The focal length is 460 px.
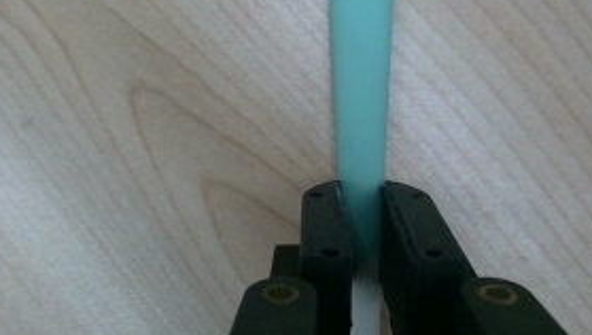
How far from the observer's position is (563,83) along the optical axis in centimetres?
10.5

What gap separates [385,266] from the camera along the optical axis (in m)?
0.09

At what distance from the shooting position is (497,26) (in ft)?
0.35

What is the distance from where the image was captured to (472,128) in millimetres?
107

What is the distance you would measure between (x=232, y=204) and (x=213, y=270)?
0.055 ft

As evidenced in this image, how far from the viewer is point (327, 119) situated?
4.27 inches

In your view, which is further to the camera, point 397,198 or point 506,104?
point 506,104

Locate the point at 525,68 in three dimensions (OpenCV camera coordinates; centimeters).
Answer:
(5.4, -2.3, 10.6)

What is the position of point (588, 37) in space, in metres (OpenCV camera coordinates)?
(0.068, -0.030, 0.104)

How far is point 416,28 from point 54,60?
0.278 feet

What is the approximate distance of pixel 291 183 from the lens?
0.360 feet

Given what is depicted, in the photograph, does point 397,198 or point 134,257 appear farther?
point 134,257

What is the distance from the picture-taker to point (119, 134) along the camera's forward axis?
0.366 feet

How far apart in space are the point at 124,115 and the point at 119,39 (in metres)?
0.02

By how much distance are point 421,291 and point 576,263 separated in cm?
6.0

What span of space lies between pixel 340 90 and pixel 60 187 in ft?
0.23

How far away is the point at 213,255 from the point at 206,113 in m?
0.03

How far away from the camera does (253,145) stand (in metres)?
0.11

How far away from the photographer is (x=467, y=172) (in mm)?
107

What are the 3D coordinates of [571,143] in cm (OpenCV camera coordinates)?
(6.5, -0.6, 10.5)
